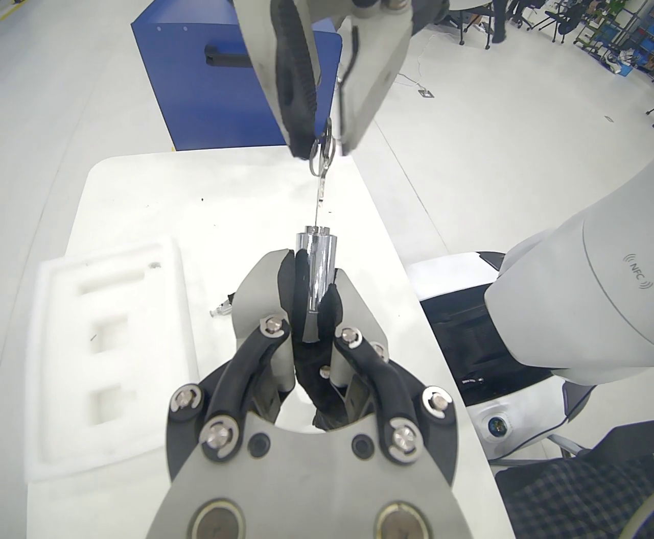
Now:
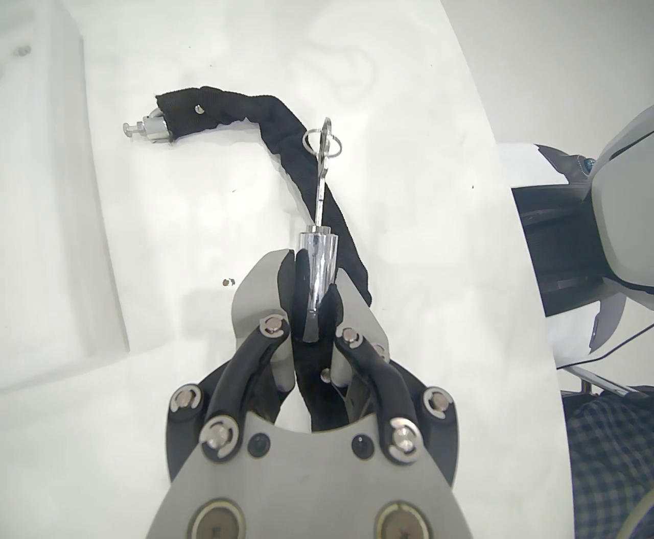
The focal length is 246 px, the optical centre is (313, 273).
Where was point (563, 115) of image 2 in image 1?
[510, 212]
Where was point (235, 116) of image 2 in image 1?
hidden
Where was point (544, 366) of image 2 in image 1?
[467, 429]
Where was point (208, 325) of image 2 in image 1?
hidden
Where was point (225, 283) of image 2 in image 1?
hidden
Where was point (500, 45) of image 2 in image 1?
[446, 170]
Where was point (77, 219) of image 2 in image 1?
[186, 359]
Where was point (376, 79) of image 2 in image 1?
[337, 261]
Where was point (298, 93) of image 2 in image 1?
hidden
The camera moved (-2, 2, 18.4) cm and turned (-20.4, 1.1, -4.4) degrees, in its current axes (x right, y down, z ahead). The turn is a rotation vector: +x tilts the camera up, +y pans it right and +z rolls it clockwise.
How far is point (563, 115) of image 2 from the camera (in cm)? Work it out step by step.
In image 1: (510, 212)
Lens distortion: too large to triangulate
Depth by eye: about 119.5 cm
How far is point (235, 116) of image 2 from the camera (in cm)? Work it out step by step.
In image 1: hidden, so can't triangulate
Depth by eye: about 19.8 cm
